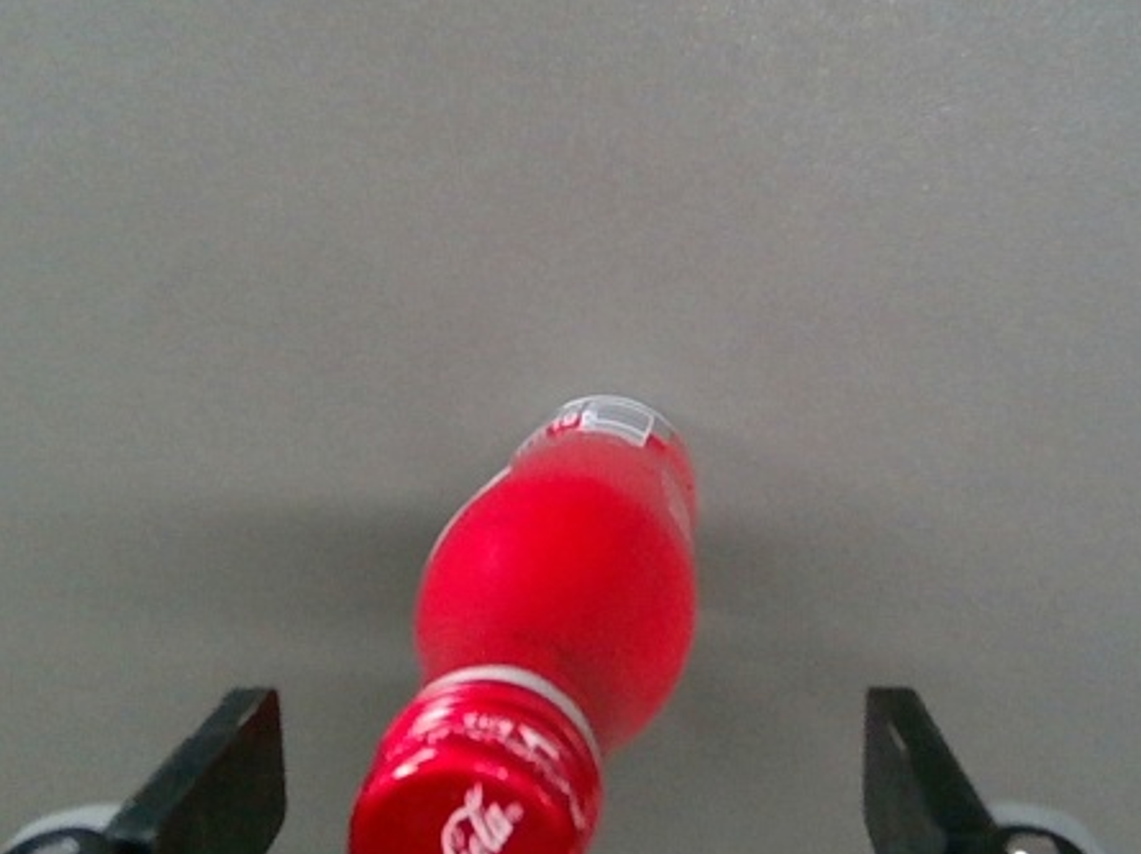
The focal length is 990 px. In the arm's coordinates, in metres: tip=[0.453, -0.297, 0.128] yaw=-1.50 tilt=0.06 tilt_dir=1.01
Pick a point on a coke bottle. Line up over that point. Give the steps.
Coke bottle: at (557, 621)
Going straight down, the gripper lands at: (562, 704)
Offset right in the image ≈ 0.002 m
Offset up in the image ≈ 0.020 m
Image right, in the arm's axes = (cos(yaw), sin(yaw)) = (cos(-1.50), sin(-1.50)) = (0.071, -0.997)
Image up, in the arm's axes = (-sin(yaw), cos(yaw)) = (0.997, 0.071)
Move = offset right × image right + offset up × image up = 0.002 × (0.071, -0.997) + 0.020 × (0.997, 0.071) = (0.020, -0.001) m
Goal = tip + move = (0.453, -0.297) + (0.020, -0.001) = (0.473, -0.298) m
Distance to move = √(0.020² + (-0.001)²) = 0.02002 m
Lined up to begin with (within 0.02 m)? 0.02002 ≥ 0.02, so no
